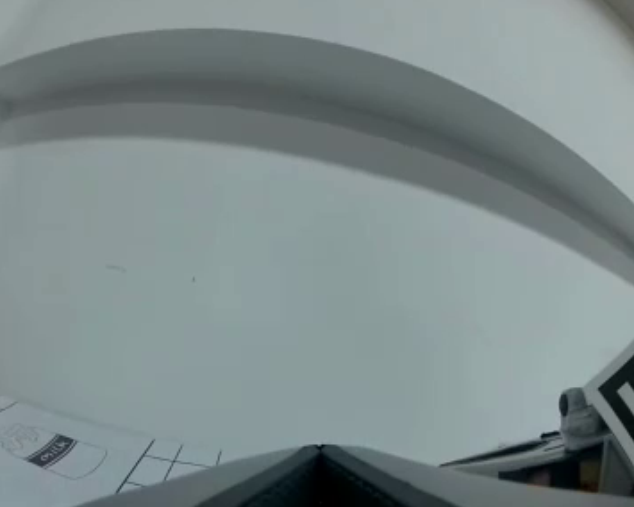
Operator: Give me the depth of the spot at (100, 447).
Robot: 0.279 m.
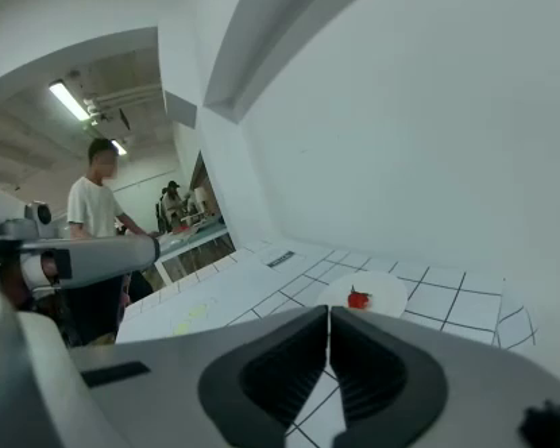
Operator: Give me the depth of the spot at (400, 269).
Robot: 0.345 m.
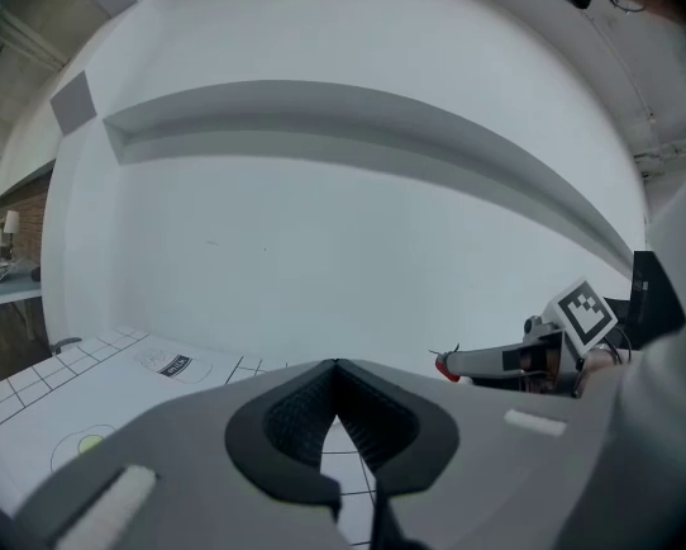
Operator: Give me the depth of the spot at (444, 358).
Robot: 0.193 m.
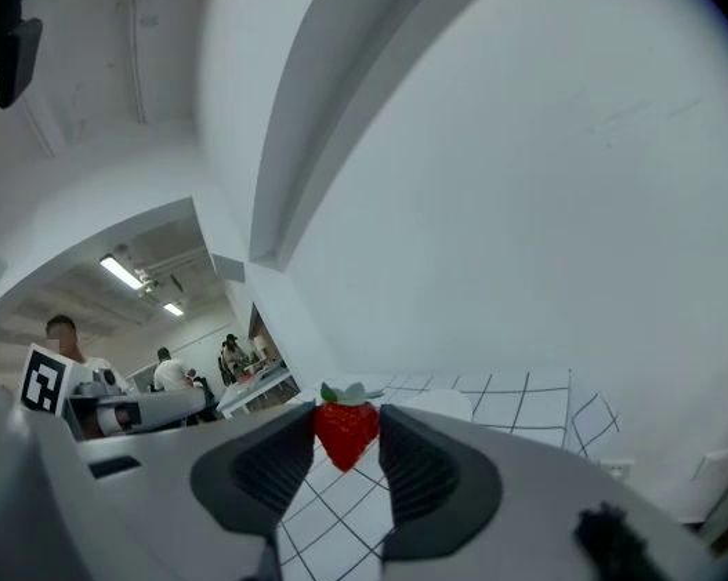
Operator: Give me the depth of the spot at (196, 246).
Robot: 2.779 m.
